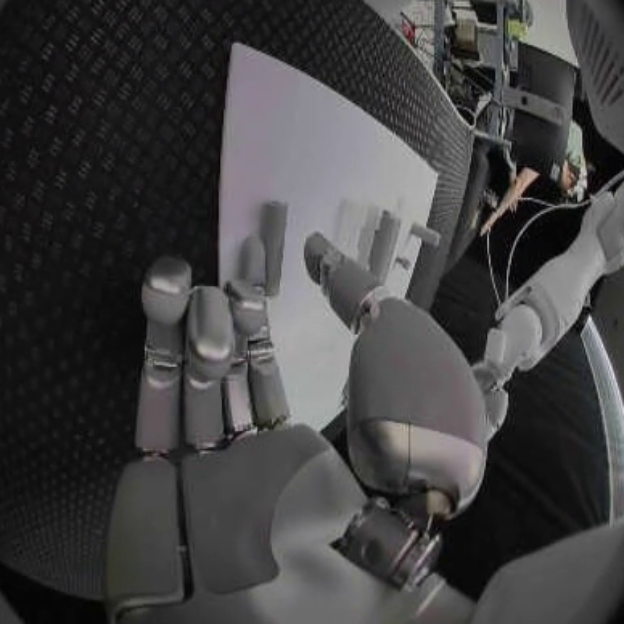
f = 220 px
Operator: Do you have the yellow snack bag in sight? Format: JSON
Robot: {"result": false}
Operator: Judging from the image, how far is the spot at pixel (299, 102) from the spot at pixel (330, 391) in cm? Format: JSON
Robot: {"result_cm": 30.0}
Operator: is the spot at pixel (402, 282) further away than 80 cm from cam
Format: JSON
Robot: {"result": false}
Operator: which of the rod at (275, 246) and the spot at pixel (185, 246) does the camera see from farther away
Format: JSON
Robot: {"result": "rod at (275, 246)"}
